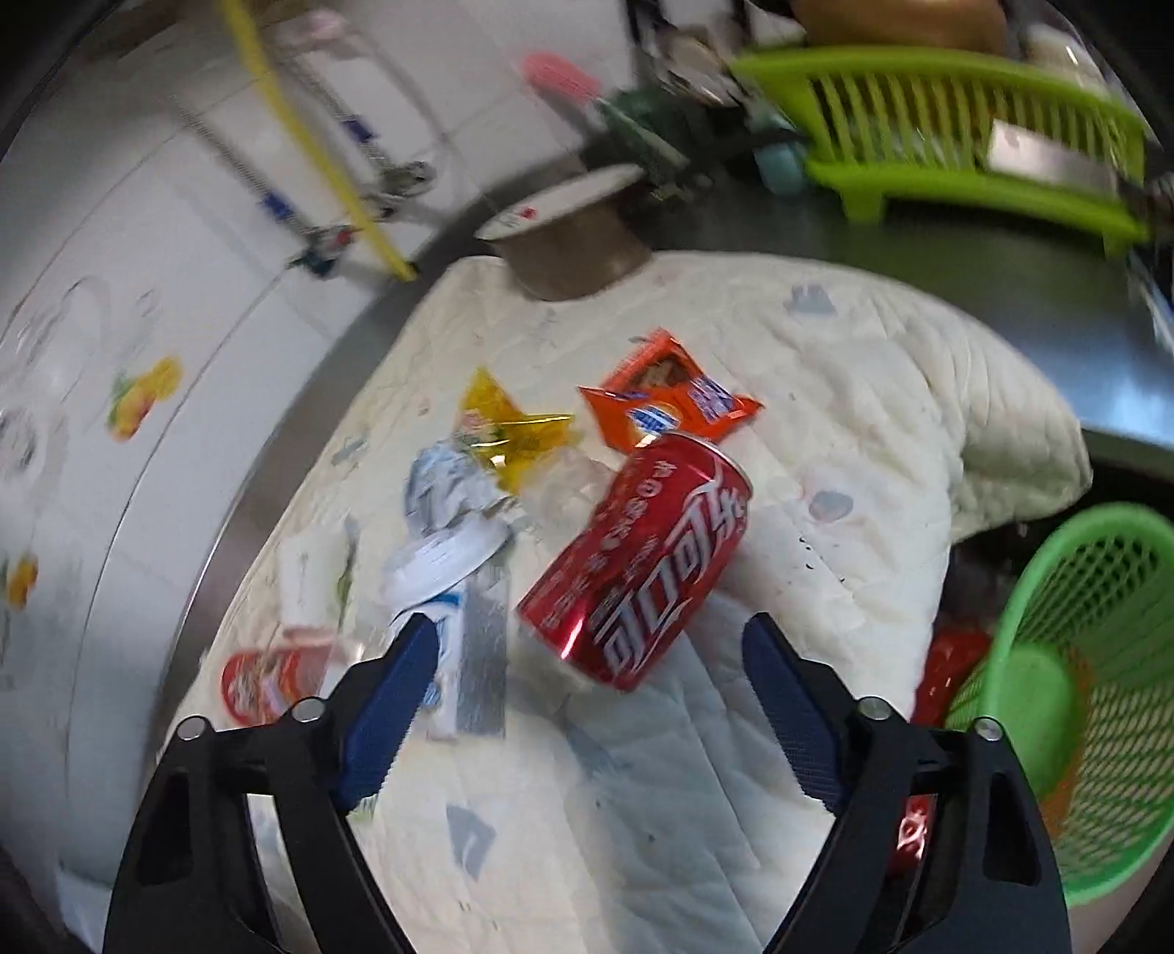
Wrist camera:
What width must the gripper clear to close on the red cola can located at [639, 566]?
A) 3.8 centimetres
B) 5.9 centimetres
B
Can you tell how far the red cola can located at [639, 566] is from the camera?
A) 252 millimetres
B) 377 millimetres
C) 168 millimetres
C
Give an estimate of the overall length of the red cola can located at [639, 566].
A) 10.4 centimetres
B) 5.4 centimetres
A
